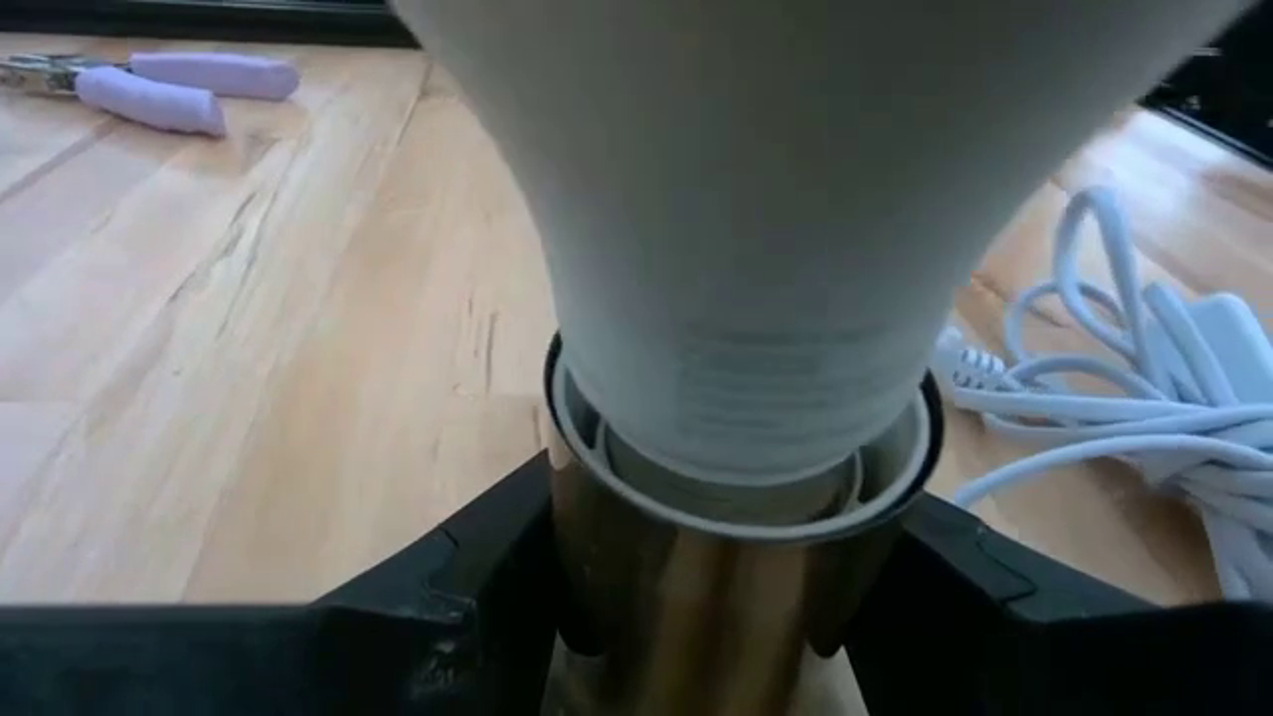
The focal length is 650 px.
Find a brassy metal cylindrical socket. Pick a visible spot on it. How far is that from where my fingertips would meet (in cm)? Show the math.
Where the fingertips would meet: at (701, 476), depth ≈ 11.0 cm
Brassy metal cylindrical socket: at (723, 573), depth ≈ 6.8 cm
Ahead = object depth − fingertip depth = 6.8 − 11.0 = -4.2 cm
Right of the fingertips ≈ -0.1 cm
Down from the fingertips ≈ 0.3 cm
Distance = √(ahead² + right² + down²) = √((-4.2)² + (-0.1)² + 0.3²) = 4.2 cm
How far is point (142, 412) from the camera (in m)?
0.16
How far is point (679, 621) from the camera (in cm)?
7.5
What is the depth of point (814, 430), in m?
0.06
